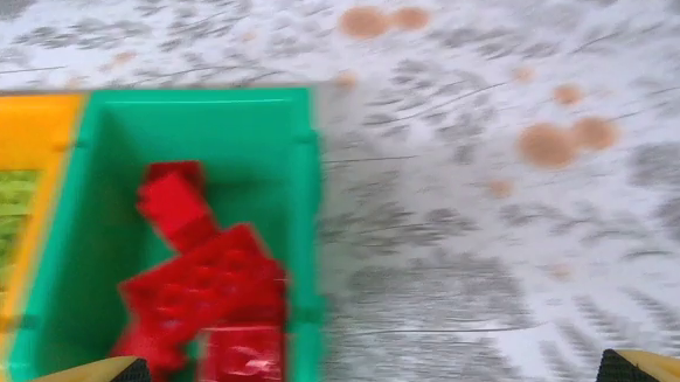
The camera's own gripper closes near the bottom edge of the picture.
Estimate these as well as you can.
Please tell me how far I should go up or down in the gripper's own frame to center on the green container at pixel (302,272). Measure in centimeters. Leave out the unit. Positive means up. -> -3.9
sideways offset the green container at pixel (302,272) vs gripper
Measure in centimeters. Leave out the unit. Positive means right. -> -3.0
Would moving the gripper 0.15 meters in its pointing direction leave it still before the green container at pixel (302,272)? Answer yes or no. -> no
